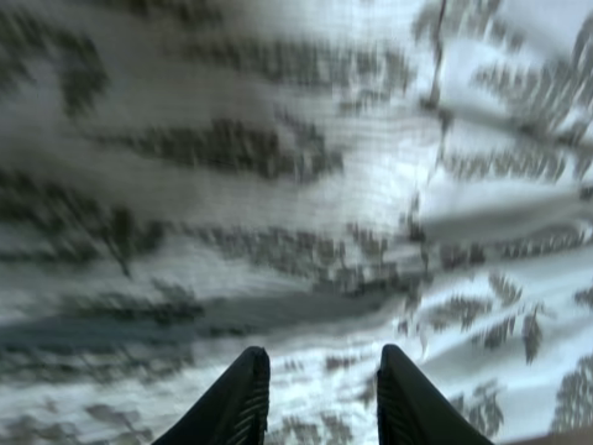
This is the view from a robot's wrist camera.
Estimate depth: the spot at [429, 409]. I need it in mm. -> 62 mm
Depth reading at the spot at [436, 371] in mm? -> 195 mm
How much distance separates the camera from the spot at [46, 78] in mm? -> 120 mm
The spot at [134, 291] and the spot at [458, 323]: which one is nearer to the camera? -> The spot at [134, 291]
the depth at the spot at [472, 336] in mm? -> 203 mm
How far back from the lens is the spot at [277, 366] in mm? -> 161 mm
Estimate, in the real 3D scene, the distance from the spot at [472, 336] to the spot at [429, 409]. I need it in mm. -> 160 mm
